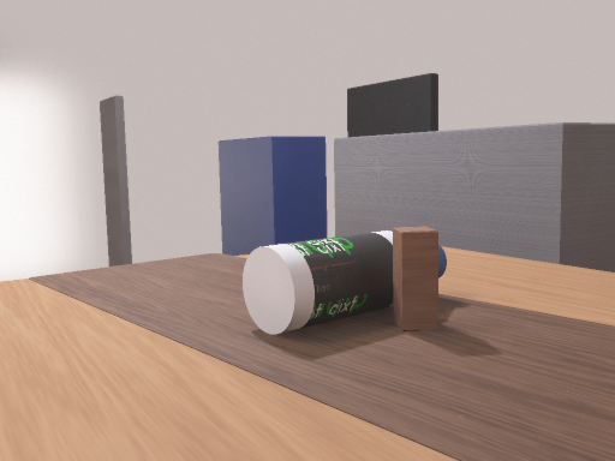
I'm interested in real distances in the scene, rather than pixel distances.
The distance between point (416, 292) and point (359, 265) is 39 mm.
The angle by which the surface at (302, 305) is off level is 77 degrees.
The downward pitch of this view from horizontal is 7 degrees.
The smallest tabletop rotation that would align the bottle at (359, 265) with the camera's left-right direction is 40 degrees.
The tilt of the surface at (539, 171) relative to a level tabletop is 90 degrees.
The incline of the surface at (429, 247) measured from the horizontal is 90 degrees.
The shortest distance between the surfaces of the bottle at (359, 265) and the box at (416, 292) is 5 mm.
